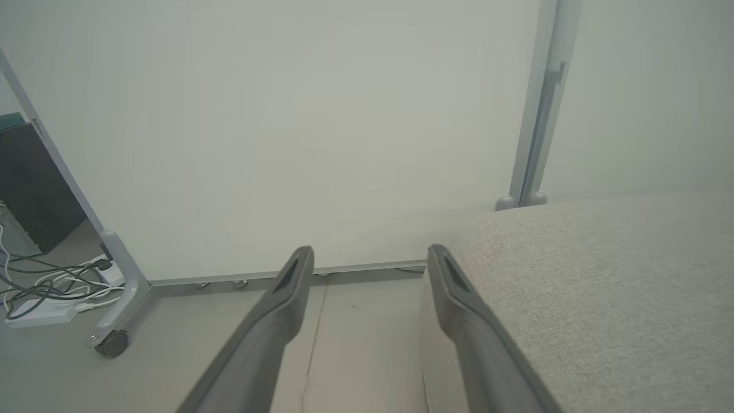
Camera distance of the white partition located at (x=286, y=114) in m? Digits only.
0.540
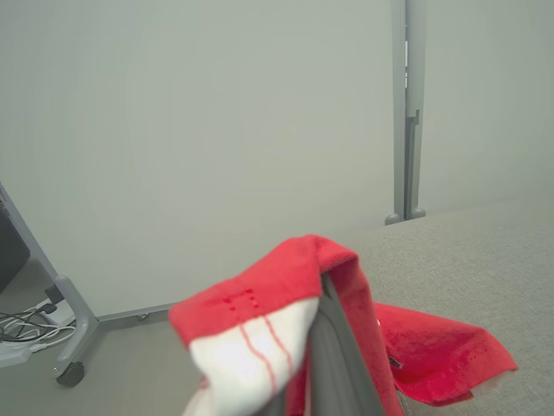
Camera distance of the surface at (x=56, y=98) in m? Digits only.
0.642
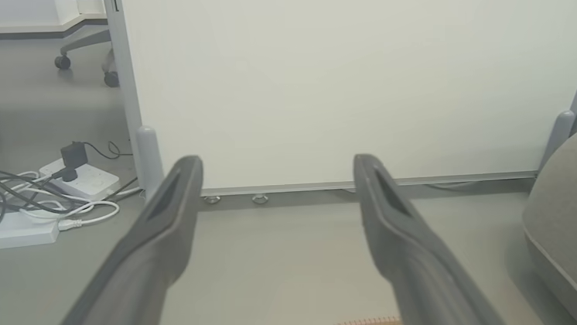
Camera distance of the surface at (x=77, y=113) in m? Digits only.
1.432
